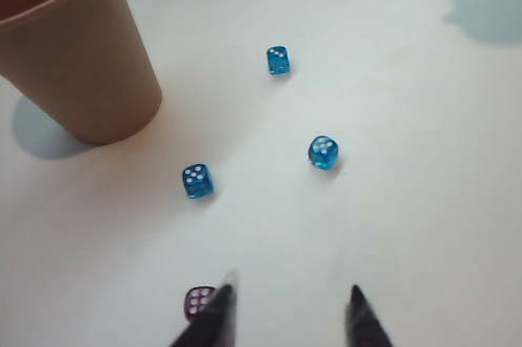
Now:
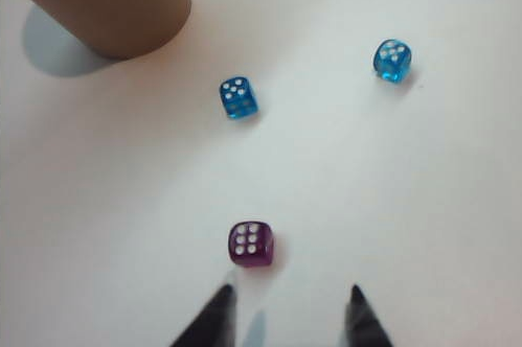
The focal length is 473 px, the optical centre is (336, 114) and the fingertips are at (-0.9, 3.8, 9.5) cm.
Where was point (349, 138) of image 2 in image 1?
[287, 215]
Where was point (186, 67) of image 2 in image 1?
[155, 153]
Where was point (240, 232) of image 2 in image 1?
[194, 295]
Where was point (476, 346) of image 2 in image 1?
out of view
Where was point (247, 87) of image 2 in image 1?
[205, 172]
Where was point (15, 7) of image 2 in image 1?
[9, 98]
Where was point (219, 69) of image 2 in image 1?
[182, 155]
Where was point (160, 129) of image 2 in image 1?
[131, 206]
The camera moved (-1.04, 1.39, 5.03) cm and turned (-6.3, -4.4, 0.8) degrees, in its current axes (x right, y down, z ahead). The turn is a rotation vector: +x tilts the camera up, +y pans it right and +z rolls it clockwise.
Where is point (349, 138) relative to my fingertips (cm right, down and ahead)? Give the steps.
In image 1: (287, 215)
Lens distortion: small
Without the rotation = (287, 215) rotated by (6.3, 4.4, -0.8) degrees = (325, 162)
Disparity in x = 325 - 349 = -24 px
Pixels from centre = 325 - 336 = -11 px
Depth = (focal length * move right - pixels from centre * move ahead) / disparity = (473 * (-1.04) - (-11) * 5.03) / (-24) = (-491.92 - (-55.33)) / (-24) = -436.59 / (-24) = 18.2 cm
Right of the camera = (x - centre x) * depth / focal length = (349 - 336) * 18.2 / 473 = 0.5 cm
Down from the camera = (y - centre y) * depth / focal length = (138 - 114) * 18.2 / 473 = 0.9 cm
From the fingertips = (right, down, depth) - fingertips = (0.5, 0.9, 18.2) - (-0.9, 3.8, 9.5) = (1.4, -2.9, 8.7) cm
Would closing now pinch that exact spot? no
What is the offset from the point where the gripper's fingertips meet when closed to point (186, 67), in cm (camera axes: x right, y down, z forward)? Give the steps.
In image 1: (155, 153)
Lens distortion: small
Without the rotation = (155, 153) rotated by (6.3, 4.4, -0.8) degrees = (196, 103)
Disparity in y = 103 - 67 = 36 px
Pixels from centre = 103 - 114 = -11 px
Depth = (focal length * move down - pixels from centre * move ahead) / disparity = (473 * 1.39 - (-11) * 5.03) / 36 = (657.47 - (-55.33)) / 36 = 712.8 / 36 = 19.8 cm
Right of the camera = (x - centre x) * depth / focal length = (186 - 336) * 19.8 / 473 = -6.3 cm
Down from the camera = (y - centre y) * depth / focal length = (67 - 114) * 19.8 / 473 = -2.0 cm
From the fingertips = (right, down, depth) - fingertips = (-6.3, -2.0, 19.8) - (-0.9, 3.8, 9.5) = (-5.4, -5.8, 10.3) cm
Would closing now pinch that exact spot? no
